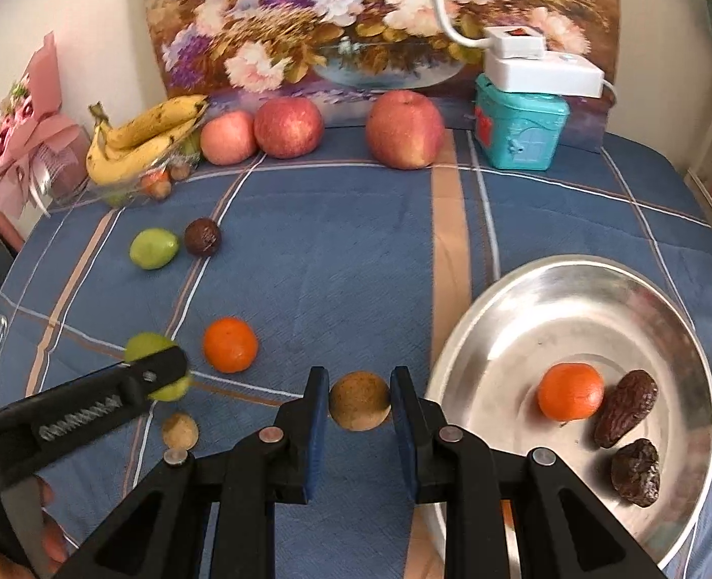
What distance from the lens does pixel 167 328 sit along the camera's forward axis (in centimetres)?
21.9

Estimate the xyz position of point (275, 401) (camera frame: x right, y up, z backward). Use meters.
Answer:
(-0.050, -0.069, -0.180)

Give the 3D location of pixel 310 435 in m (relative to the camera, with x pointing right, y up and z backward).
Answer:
(-0.013, -0.041, -0.080)

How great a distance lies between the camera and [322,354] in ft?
0.63

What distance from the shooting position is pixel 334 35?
256 mm

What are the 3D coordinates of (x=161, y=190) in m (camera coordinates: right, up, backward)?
(-0.231, 0.118, -0.305)

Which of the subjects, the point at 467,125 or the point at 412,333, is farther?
the point at 467,125

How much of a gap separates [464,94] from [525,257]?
0.687 ft

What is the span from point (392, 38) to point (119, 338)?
0.40 m

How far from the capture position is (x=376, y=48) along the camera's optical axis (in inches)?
10.35

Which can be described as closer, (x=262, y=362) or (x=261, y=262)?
(x=262, y=362)

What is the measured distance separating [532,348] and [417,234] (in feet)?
0.38

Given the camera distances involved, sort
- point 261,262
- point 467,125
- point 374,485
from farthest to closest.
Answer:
point 467,125 > point 261,262 > point 374,485

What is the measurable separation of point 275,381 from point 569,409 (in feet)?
0.57

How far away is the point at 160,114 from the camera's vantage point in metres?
0.27

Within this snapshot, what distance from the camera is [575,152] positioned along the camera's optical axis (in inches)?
11.12

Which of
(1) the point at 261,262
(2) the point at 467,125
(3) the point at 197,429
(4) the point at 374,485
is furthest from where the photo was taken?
(2) the point at 467,125

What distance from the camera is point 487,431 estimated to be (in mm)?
153

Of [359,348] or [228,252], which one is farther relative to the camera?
[228,252]

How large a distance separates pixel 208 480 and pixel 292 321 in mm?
148

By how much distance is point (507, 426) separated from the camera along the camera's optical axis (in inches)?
6.00

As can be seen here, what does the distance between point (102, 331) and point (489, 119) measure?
42.1cm

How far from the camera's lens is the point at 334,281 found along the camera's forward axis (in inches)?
8.63
